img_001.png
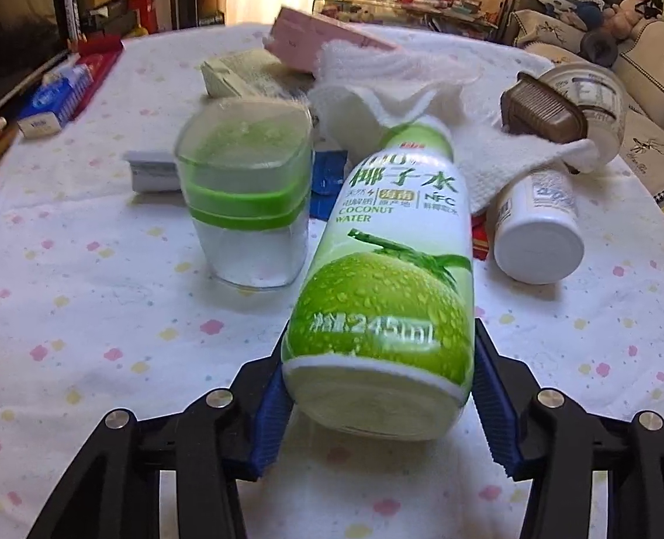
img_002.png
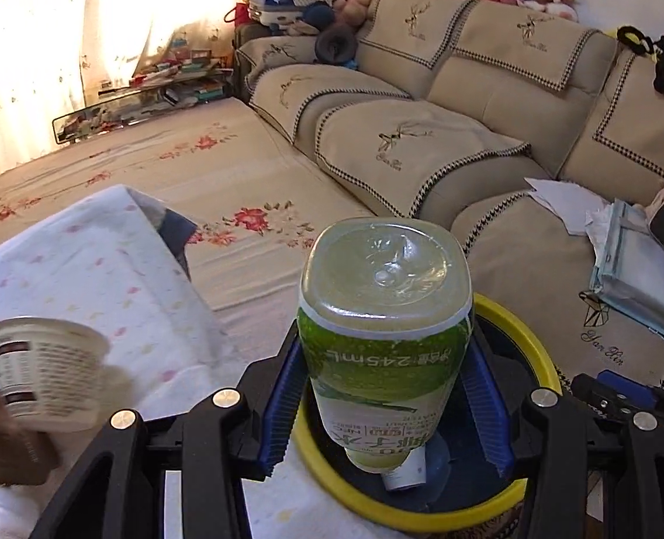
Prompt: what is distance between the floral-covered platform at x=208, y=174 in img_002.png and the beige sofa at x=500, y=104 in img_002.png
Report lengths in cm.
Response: About 122.2cm.

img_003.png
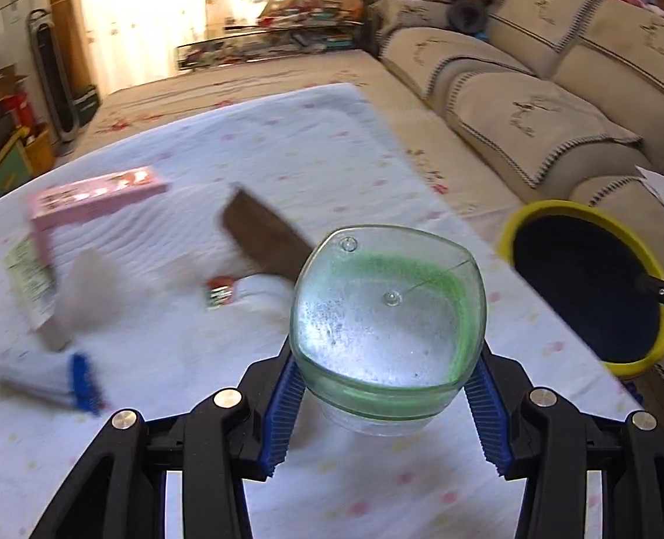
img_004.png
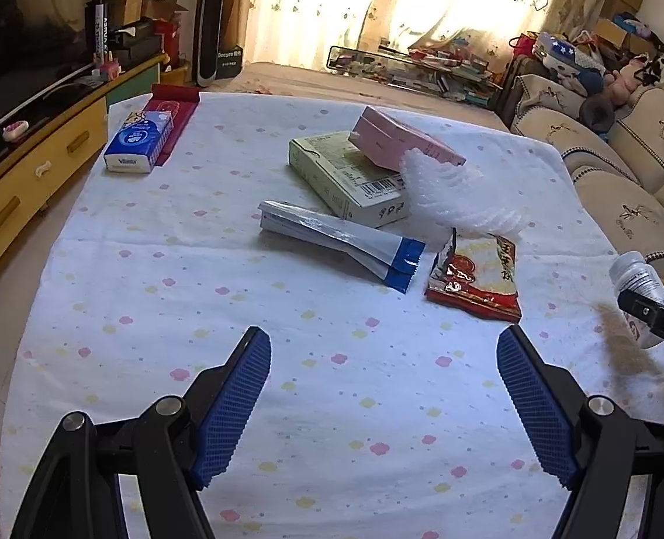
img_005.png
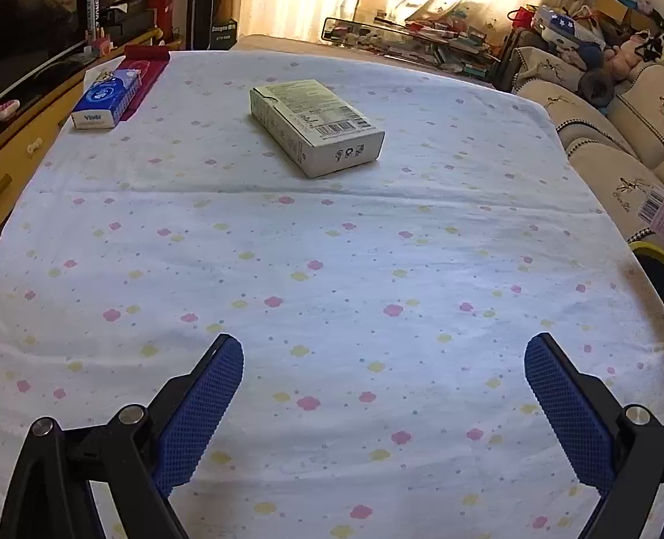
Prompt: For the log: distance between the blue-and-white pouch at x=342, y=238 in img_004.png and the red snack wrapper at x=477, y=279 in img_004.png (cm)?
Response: Somewhere around 10.9cm.

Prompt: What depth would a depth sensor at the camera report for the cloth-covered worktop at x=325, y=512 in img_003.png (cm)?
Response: 15.6cm or so.

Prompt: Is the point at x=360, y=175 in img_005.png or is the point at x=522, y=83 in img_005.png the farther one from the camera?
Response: The point at x=522, y=83 in img_005.png sits farther back.

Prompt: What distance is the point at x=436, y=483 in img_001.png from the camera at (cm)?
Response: Depth: 11.5cm.

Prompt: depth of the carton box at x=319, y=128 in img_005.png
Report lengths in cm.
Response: Somewhere near 27.2cm.

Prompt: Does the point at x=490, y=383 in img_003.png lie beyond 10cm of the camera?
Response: No.

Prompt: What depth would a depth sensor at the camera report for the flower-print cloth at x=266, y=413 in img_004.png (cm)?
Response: 19.0cm.

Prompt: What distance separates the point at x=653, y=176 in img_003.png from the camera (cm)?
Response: About 74.6cm.

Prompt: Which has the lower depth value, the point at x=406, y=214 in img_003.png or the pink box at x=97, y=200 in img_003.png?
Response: The pink box at x=97, y=200 in img_003.png is closer.

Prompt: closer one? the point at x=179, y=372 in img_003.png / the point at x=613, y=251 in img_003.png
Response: Looks like the point at x=179, y=372 in img_003.png.

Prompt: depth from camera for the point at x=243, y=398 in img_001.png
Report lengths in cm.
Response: I'd say 8.1cm.

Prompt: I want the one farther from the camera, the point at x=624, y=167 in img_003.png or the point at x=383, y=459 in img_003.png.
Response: The farther one is the point at x=624, y=167 in img_003.png.

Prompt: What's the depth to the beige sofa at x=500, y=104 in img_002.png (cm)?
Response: It's roughly 117.2cm from the lens.

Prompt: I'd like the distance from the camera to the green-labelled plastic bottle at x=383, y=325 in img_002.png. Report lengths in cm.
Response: The green-labelled plastic bottle at x=383, y=325 in img_002.png sits about 8.5cm away.

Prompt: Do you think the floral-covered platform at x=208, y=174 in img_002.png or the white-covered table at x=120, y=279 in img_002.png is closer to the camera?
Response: The white-covered table.

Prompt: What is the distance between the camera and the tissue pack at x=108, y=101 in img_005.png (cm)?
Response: 27.4cm or so.

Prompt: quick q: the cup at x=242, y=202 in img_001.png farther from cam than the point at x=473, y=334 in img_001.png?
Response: Yes.

